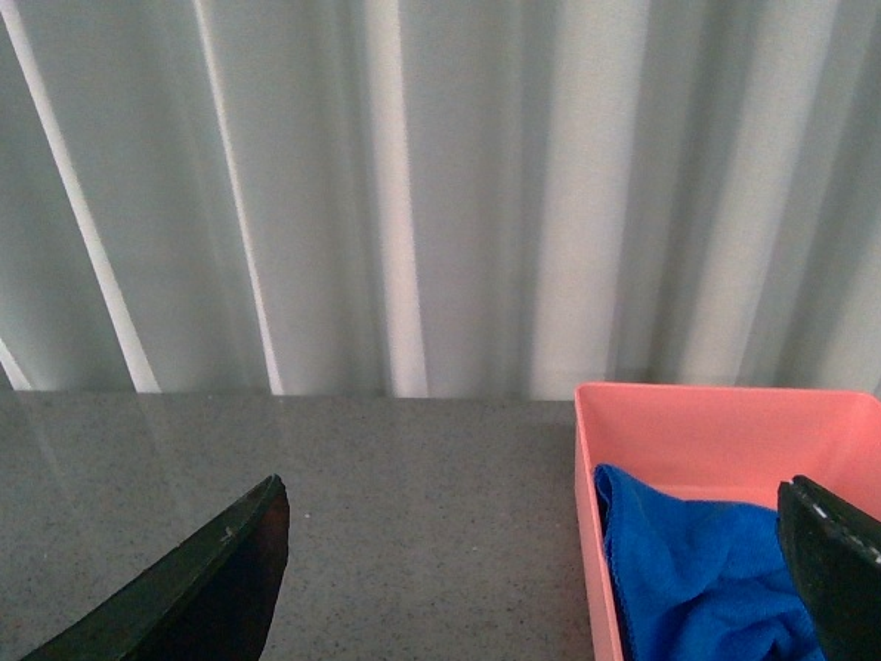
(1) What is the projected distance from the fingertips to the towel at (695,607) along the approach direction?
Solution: Estimated 15.7 cm.
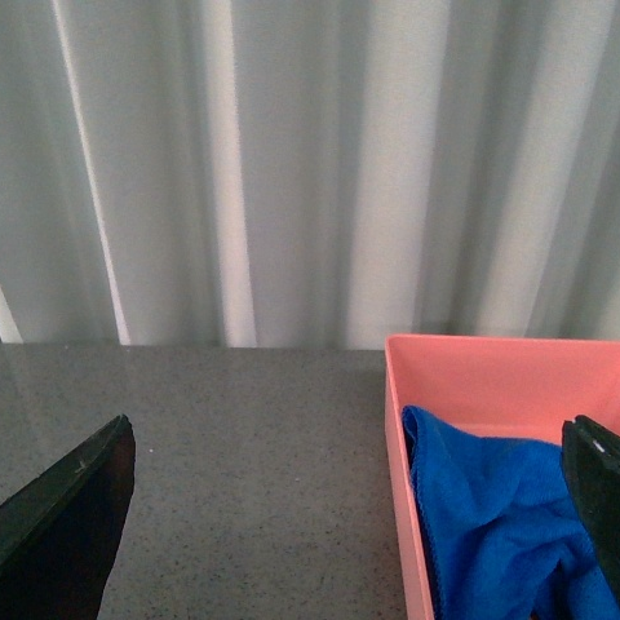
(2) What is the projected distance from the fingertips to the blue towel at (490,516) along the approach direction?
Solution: Estimated 16.1 cm.
